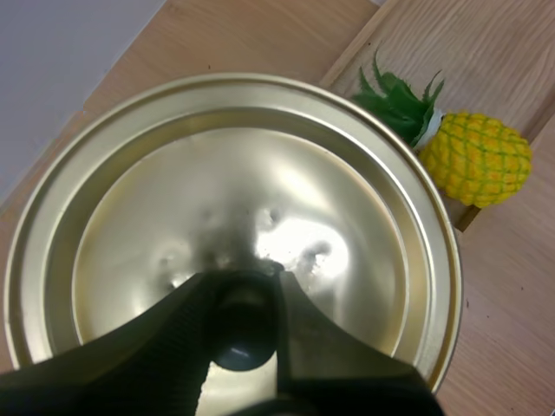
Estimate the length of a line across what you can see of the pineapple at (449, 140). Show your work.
True size: about 13.2 cm
Edges: (359, 75), (518, 189)
Apparent size = sqrt((518 - 359)^2 + (189 - 75)^2) = 196 px
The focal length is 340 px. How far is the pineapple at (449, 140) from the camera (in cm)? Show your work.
Distance from the camera = focal length * true size / apparent size = 340 * 13.2 / 196 = 22.9 cm
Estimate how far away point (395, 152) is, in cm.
13.2
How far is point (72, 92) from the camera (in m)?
0.269
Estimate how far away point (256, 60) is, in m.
0.278
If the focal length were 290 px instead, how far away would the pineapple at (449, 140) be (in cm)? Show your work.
Distance from the camera = focal length * true size / apparent size = 290 * 13.2 / 196 = 19.5 cm
